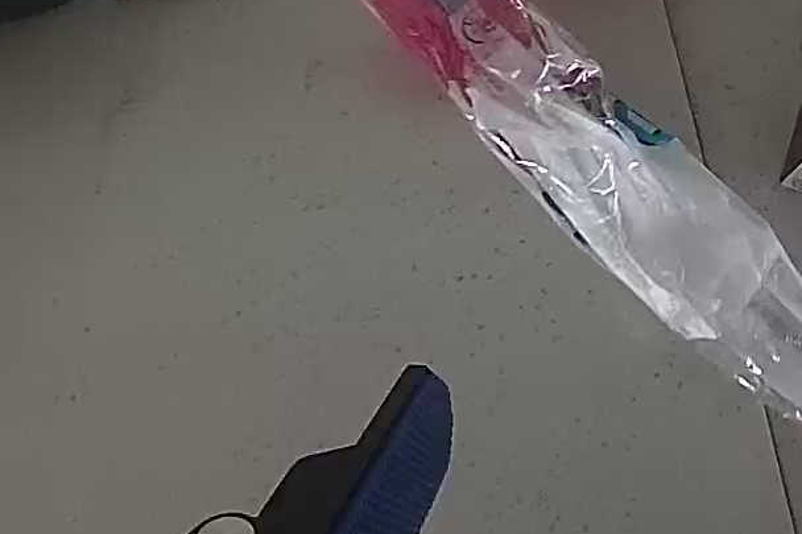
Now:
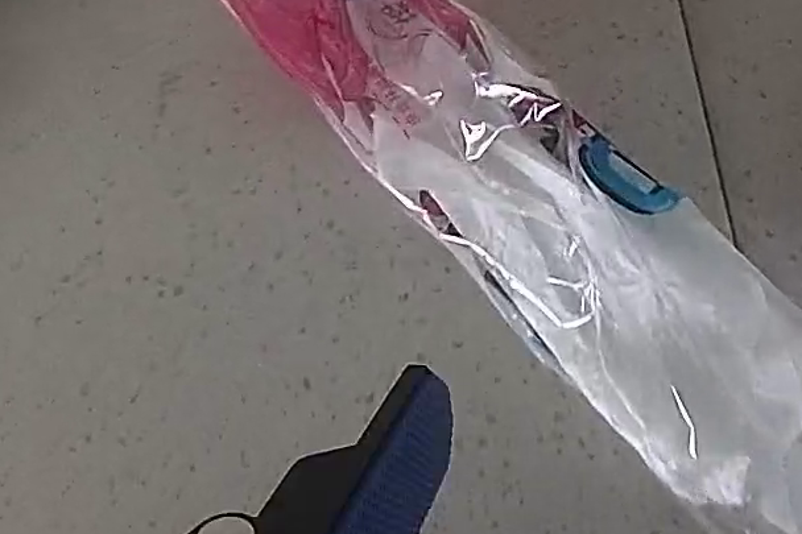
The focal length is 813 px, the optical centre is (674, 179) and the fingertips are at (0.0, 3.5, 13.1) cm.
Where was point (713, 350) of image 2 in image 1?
[695, 235]
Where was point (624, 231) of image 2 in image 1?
[636, 158]
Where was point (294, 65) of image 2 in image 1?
[418, 51]
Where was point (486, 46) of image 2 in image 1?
[547, 40]
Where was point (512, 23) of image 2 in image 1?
[559, 35]
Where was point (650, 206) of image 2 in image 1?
[653, 141]
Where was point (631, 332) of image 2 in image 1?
[640, 223]
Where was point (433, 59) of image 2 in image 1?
[508, 54]
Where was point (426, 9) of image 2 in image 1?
[504, 22]
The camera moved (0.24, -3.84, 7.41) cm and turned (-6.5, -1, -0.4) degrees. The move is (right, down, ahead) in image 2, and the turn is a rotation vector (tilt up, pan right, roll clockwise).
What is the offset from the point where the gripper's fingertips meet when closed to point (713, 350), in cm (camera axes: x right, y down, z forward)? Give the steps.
In image 1: (695, 235)
Lens distortion: small
Corrected for the turn = (695, 235) rotated by (6.5, 1, 0.4) degrees = (709, 143)
Parallax in y = 143 - 350 = -207 px
Pixels from centre = 143 - 179 = -36 px
Depth = (focal length × move down - pixels from centre × move ahead) / parallax = (813 × (-3.84) - (-36) × 7.41) / (-207) = (-3121.92 - (-266.76)) / (-207) = -2855.16 / (-207) = 13.8 cm
Right of the camera = (x - centre x) × depth / focal length = (713 - 674) × 13.8 / 813 = 0.7 cm
Down from the camera = (y - centre y) × depth / focal length = (350 - 179) × 13.8 / 813 = 2.9 cm
Offset = (right, down, depth) - fingertips = (0.7, 2.9, 13.8) - (0.0, 3.5, 13.1) = (0.7, -0.6, 0.7) cm
Between the fingers? maybe
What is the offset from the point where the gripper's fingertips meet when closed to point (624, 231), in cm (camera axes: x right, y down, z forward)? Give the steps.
In image 1: (636, 158)
Lens distortion: small
Corrected for the turn = (636, 158) rotated by (6.5, 1, 0.4) degrees = (650, 65)
Parallax in y = 65 - 231 = -166 px
Pixels from centre = 65 - 179 = -114 px
Depth = (focal length × move down - pixels from centre × move ahead) / parallax = (813 × (-3.84) - (-114) × 7.41) / (-166) = (-3121.92 - (-844.74)) / (-166) = -2277.18 / (-166) = 13.7 cm
Right of the camera = (x - centre x) × depth / focal length = (624 - 674) × 13.7 / 813 = -0.8 cm
Down from the camera = (y - centre y) × depth / focal length = (231 - 179) × 13.7 / 813 = 0.9 cm
Offset = (right, down, depth) - fingertips = (-0.8, 0.9, 13.7) - (0.0, 3.5, 13.1) = (-0.8, -2.6, 0.6) cm
Between the fingers? no
